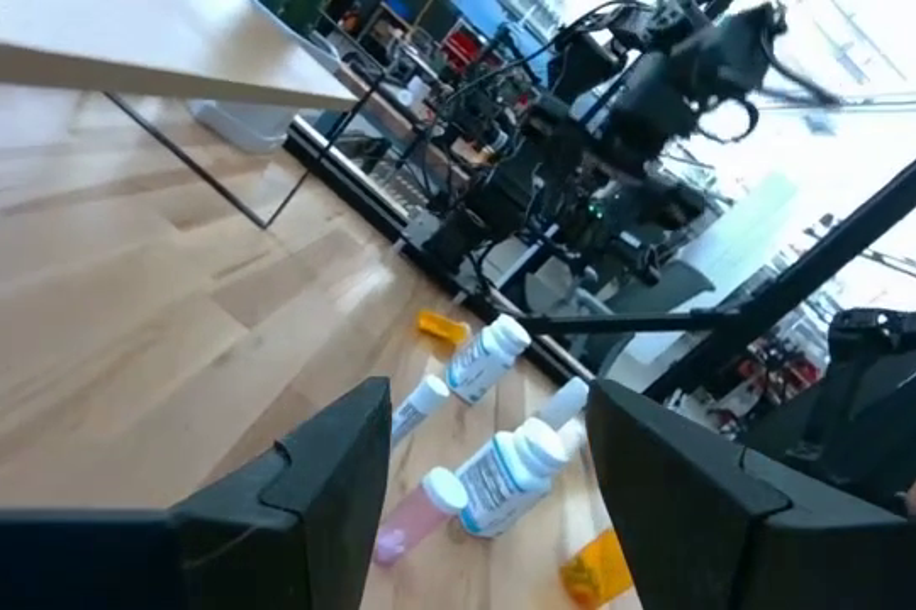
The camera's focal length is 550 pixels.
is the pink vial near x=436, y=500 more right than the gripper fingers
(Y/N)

N

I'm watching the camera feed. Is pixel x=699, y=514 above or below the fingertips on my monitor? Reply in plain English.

In the picture, pixel x=699, y=514 is below the fingertips.

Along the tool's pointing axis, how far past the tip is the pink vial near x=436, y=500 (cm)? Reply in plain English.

Around 13.9 cm to go.

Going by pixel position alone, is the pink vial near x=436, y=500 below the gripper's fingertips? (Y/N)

Y.

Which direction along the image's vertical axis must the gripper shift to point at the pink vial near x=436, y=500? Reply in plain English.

Needs to go down.

